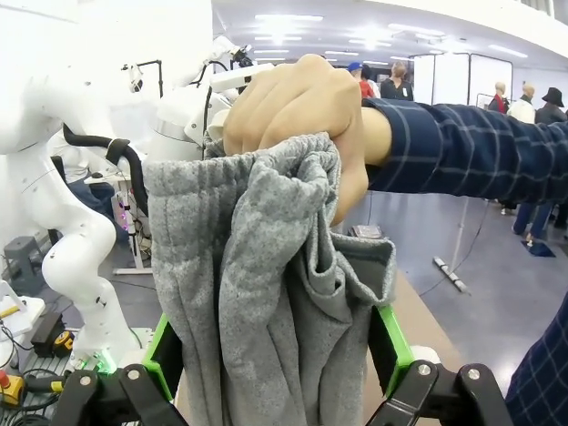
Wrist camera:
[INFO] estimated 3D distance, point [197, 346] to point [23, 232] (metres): 3.4
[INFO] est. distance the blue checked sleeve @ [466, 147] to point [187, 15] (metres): 4.1
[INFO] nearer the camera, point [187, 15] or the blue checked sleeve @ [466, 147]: blue checked sleeve @ [466, 147]
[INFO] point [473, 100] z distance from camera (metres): 4.2
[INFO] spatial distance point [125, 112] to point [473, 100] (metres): 4.6
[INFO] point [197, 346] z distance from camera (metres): 0.1
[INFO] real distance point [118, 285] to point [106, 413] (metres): 2.7
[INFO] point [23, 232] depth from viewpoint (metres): 2.5
